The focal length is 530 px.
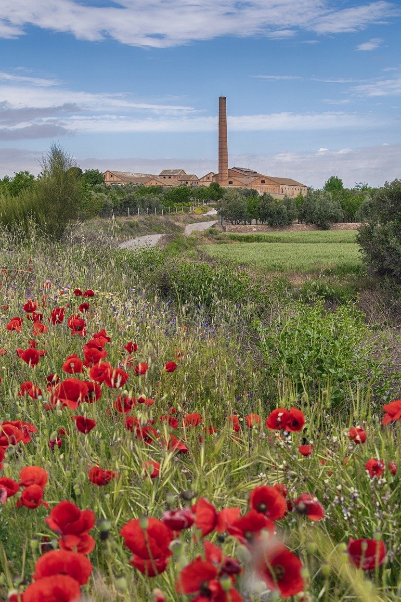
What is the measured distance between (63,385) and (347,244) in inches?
1025

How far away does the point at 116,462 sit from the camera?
2068mm

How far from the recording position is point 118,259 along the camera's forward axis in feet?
41.3

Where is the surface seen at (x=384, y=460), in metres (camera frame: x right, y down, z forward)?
(0.76, 0.66, 2.15)

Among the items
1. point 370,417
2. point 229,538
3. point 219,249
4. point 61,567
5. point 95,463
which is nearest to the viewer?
point 61,567

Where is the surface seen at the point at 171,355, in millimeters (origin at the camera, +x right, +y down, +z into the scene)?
(-264, 491, 4774)

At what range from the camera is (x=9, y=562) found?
1758 mm

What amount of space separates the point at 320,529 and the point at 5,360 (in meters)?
3.05

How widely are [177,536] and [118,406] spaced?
1.08 m

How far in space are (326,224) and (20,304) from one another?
4332cm

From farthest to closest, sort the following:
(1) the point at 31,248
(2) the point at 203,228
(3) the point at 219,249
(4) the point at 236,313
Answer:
(2) the point at 203,228 → (3) the point at 219,249 → (1) the point at 31,248 → (4) the point at 236,313

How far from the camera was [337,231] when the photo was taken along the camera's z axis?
129 ft

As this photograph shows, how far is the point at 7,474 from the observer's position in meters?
2.12

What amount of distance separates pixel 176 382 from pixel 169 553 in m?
2.96

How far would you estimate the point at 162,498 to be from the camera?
2253 mm

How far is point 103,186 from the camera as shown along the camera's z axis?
65405 mm

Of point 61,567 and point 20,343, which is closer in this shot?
point 61,567

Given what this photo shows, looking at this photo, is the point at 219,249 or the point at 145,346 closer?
the point at 145,346

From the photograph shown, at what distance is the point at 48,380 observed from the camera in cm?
249

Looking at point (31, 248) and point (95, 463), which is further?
point (31, 248)

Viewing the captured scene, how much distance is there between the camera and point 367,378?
16.0 feet

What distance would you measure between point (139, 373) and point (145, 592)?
4.20ft

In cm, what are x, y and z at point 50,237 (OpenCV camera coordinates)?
(-418, -178, 1477)
